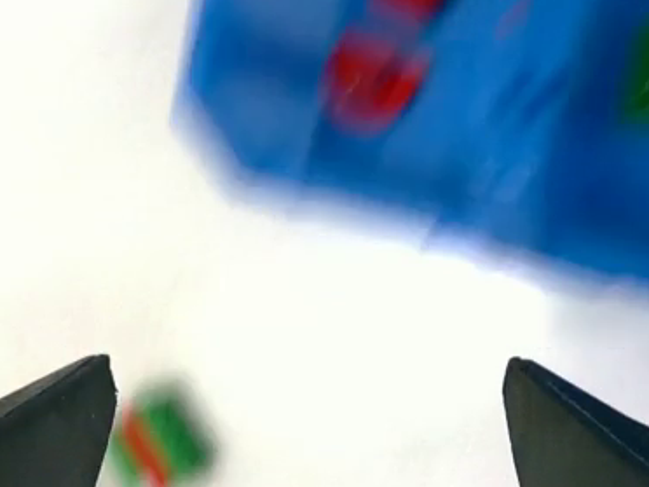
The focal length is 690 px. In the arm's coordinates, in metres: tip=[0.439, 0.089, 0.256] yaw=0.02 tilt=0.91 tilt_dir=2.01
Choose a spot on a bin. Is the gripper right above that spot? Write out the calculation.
Bin: pixel (545, 102)
Spot straight below the gripper: (534, 295)
Gap right in the picture ≈ 0.027 m
Gap up in the picture ≈ 0.076 m
Picture right, in the arm's axes = (cos(yaw), sin(yaw)) = (cos(0.02), sin(0.02)) = (1.000, 0.020)
Picture up, in the arm's axes = (-sin(yaw), cos(yaw)) = (-0.020, 1.000)
Move = gap right × picture right + gap up × picture up = 0.027 × (1.000, 0.020) + 0.076 × (-0.020, 1.000) = (0.025, 0.077) m
New position = tip + move = (0.439, 0.089) + (0.025, 0.077) = (0.464, 0.166) m
Distance to move = √(0.025² + 0.077²) = 0.081 m
Lined up (within 0.02 m)? 0.081 ≥ 0.02, so no
